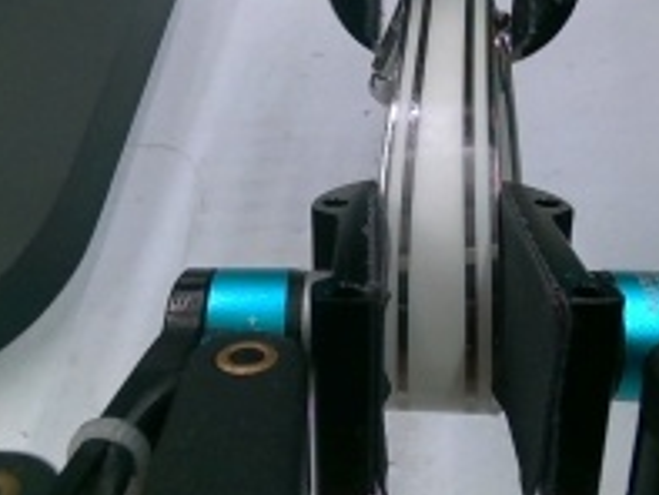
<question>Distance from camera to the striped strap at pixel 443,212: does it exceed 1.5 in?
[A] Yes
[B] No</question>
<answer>A</answer>
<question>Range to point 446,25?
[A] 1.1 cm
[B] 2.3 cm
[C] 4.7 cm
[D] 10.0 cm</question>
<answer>D</answer>
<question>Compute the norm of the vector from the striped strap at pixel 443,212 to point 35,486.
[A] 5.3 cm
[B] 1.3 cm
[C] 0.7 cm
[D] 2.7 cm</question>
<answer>A</answer>
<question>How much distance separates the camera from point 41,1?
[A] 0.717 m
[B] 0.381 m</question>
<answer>B</answer>
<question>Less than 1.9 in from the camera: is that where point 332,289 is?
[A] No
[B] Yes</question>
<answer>A</answer>
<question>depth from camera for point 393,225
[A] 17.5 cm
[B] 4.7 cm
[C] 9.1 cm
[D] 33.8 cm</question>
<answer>C</answer>
